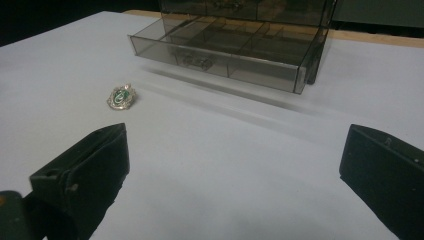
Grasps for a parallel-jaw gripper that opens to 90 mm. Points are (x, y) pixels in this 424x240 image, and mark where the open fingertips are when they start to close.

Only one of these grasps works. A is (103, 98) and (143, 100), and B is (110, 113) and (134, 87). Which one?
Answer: A

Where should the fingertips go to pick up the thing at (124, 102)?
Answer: [[103, 98], [143, 99]]

